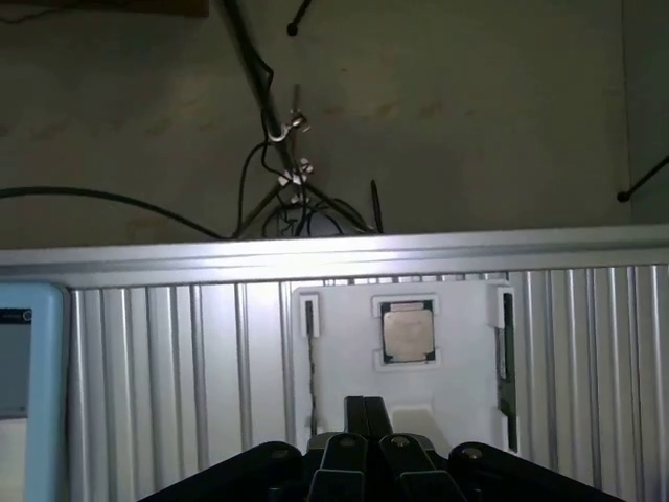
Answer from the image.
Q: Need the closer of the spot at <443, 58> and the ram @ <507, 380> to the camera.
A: The closer one is the ram @ <507, 380>.
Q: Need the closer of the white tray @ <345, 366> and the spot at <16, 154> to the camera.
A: The closer one is the white tray @ <345, 366>.
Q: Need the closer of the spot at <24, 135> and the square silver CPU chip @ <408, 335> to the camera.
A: The closer one is the square silver CPU chip @ <408, 335>.
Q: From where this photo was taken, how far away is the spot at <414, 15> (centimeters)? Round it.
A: The spot at <414, 15> sits about 126 centimeters away.
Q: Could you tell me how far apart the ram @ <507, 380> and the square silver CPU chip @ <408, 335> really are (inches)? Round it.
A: Looks like 4 inches.
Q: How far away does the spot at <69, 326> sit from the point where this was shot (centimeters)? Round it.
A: Looks like 35 centimeters.
